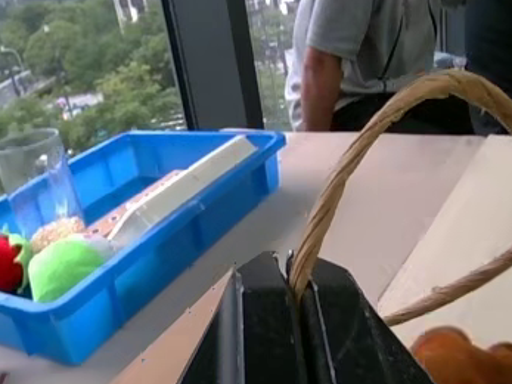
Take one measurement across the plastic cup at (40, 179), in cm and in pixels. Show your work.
Actual span ≈ 5.6 cm
Opposite edges: (5, 191), (68, 170)
Span in the image = √((68 − 5)² + (191 − 170)²) = 66 px
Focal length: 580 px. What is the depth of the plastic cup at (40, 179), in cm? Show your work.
Depth = focal length × actual span / span in the image = 580 × 5.6 / 66 = 49.2 cm
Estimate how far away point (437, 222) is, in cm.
49.6
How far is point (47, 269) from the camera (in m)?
0.435
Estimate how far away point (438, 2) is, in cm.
122.7
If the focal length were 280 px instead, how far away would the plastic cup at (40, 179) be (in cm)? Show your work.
Depth = focal length × actual span / span in the image = 280 × 5.6 / 66 = 23.8 cm
